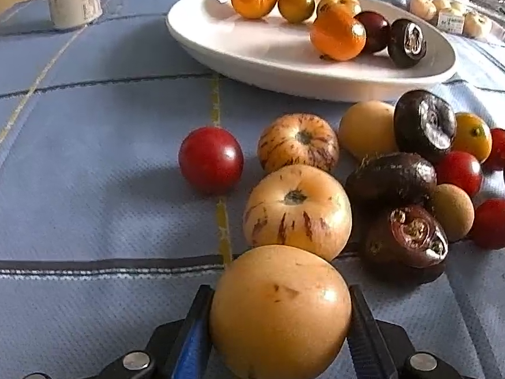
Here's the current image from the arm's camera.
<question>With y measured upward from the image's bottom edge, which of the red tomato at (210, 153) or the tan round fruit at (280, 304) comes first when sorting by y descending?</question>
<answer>the red tomato</answer>
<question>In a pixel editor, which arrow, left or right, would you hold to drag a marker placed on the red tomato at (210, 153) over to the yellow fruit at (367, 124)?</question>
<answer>right</answer>
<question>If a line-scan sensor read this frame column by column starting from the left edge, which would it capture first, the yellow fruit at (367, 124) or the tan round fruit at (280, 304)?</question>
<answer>the tan round fruit</answer>
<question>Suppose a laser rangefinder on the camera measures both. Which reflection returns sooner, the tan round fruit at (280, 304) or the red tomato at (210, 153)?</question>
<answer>the tan round fruit</answer>
